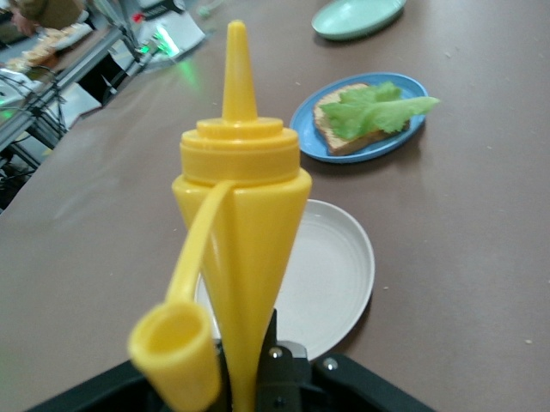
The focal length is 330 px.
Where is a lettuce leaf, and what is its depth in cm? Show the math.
Location: (373, 107)
Endpoints: (328, 121), (431, 97)
Size in pixels = √((431 - 328)² + (121 - 97)²) = 106 px
Physical size ≈ 14.0 cm
Distance = focal length × physical size / size in pixels = 330 × 14.0 / 106 = 43.6 cm
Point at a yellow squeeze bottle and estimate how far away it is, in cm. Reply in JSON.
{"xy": [241, 148], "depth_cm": 10.2}
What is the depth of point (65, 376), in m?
0.388
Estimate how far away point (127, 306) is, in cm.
42.5
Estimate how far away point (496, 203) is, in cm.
34.1
